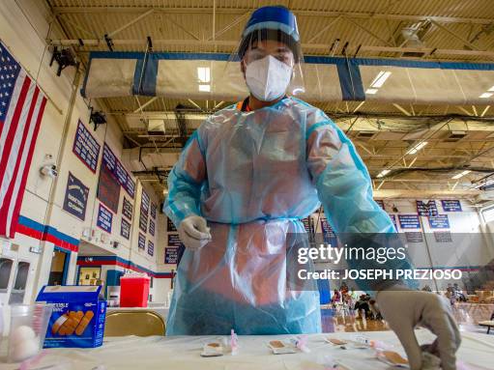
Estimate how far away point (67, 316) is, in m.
0.746
